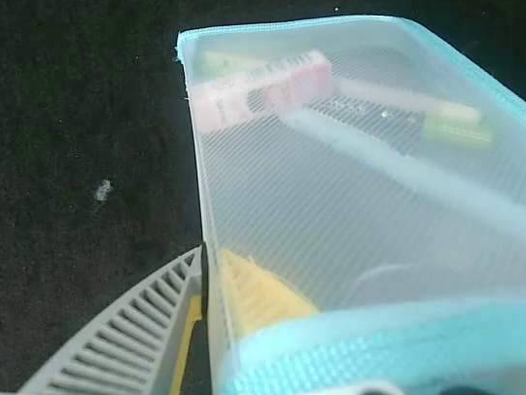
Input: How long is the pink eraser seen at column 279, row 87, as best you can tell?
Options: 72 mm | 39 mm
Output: 72 mm
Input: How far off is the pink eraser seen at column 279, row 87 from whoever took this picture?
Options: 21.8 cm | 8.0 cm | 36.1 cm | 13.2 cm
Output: 21.8 cm
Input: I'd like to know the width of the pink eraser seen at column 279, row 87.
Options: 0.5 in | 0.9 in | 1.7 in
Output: 0.9 in
